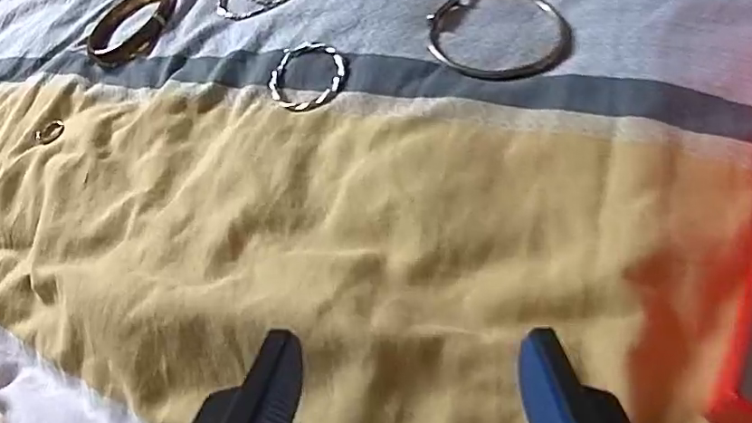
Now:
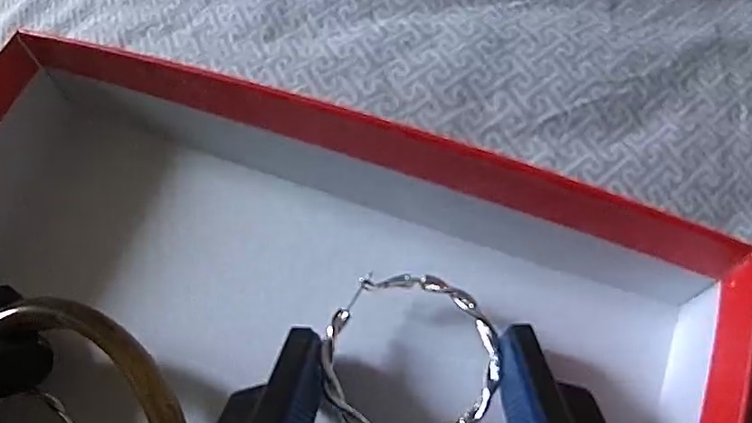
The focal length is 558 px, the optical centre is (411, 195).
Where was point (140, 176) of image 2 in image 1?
out of view
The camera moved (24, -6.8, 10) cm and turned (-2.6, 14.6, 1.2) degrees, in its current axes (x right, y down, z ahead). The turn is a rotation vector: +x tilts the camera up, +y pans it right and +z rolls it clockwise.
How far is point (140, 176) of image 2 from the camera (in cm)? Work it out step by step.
Same point in image 1: out of view, so can't triangulate
Estimated depth ~ 14.7 cm
